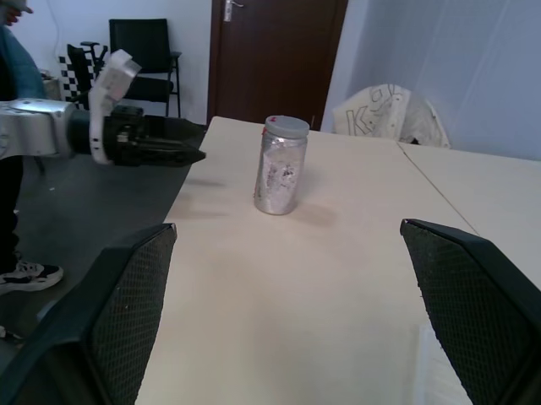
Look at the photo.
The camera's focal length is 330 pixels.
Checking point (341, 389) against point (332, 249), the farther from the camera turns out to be point (332, 249).
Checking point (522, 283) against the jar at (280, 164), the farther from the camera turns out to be the jar at (280, 164).
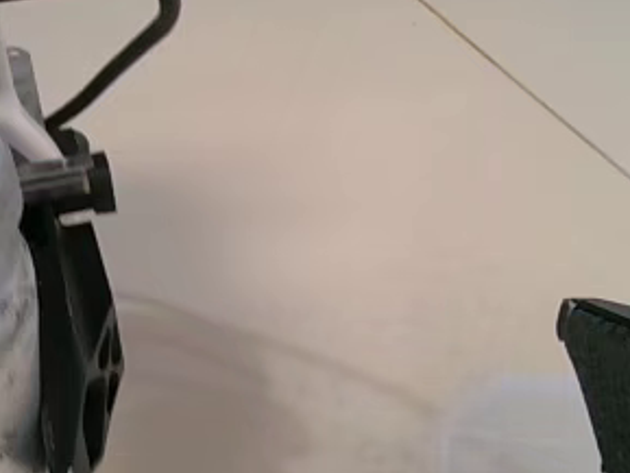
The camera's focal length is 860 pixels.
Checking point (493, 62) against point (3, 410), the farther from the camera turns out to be point (493, 62).
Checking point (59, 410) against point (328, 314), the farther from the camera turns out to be point (328, 314).
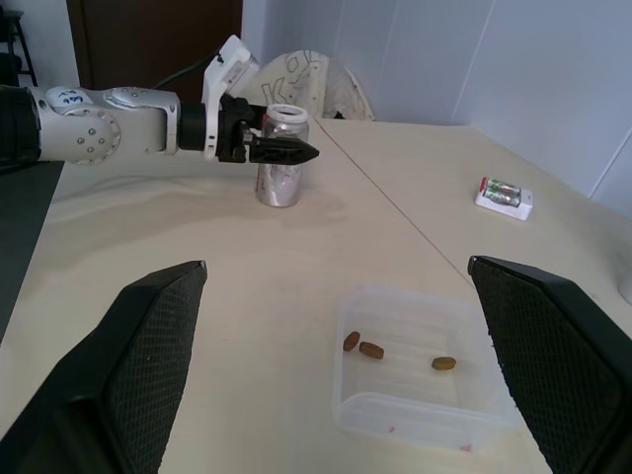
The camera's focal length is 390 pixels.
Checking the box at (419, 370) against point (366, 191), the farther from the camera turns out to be point (366, 191).
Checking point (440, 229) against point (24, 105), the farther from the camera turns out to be point (440, 229).
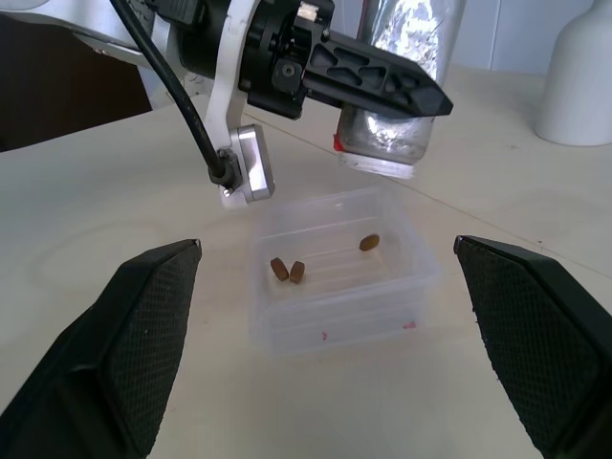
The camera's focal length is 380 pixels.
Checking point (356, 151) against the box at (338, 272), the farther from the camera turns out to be the box at (338, 272).
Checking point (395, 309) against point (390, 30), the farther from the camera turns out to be point (395, 309).
